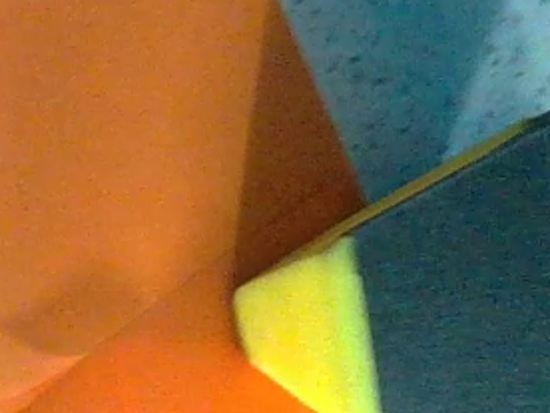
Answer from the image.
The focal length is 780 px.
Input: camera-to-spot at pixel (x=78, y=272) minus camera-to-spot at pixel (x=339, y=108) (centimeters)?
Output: Around -3.5 cm, I think.
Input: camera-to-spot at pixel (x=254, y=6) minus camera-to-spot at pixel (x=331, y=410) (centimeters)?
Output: Around 2.9 cm, I think.
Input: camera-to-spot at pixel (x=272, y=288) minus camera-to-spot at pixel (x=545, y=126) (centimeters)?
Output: Around 2.5 cm, I think.
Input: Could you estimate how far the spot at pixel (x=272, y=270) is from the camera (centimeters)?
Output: Around 14.6 cm.
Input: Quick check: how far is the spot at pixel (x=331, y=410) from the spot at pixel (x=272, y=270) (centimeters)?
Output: My estimate is 2.8 cm.
